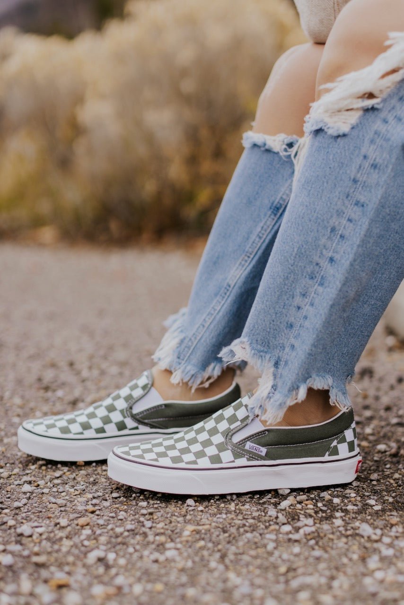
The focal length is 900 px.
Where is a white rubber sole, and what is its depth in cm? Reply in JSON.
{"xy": [233, 475], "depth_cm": 95.4}
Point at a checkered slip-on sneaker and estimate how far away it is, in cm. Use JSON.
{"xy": [240, 455], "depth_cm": 95.9}
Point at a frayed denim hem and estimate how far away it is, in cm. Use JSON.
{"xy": [276, 393], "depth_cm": 92.6}
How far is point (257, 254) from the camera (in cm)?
104.4
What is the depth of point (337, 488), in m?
0.975
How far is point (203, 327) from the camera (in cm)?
106.0
